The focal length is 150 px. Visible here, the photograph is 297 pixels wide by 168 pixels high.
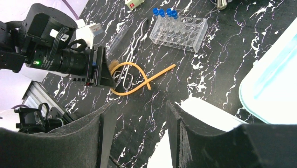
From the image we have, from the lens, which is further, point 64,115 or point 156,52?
point 64,115

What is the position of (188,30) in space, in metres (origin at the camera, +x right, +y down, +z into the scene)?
(0.100, -0.140, 0.385)

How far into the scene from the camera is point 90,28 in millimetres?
361

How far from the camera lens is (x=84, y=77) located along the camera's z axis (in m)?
0.354

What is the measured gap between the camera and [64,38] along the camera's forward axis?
283 mm

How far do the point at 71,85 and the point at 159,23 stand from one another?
0.389 m

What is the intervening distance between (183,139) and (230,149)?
3.9cm

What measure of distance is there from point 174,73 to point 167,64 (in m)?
0.035

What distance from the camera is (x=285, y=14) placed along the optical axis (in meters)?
0.317

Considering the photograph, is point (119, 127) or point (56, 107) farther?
point (56, 107)

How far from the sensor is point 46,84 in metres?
0.642

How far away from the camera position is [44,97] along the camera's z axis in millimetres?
624

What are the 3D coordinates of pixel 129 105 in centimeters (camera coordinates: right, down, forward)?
(-5.5, 5.5, 43.0)

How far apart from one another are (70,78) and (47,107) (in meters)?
0.130

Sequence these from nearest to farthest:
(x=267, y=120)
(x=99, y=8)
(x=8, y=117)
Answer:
(x=267, y=120)
(x=8, y=117)
(x=99, y=8)

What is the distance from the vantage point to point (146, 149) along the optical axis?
37.4 centimetres

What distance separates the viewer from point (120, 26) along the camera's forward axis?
1.735 ft
